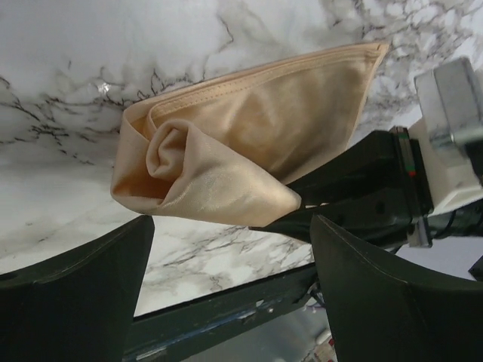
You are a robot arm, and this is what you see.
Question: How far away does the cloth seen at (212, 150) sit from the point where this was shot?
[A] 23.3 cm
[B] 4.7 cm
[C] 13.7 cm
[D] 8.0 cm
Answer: C

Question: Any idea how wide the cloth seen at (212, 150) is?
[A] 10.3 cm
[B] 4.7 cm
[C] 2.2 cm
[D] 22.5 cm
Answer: A

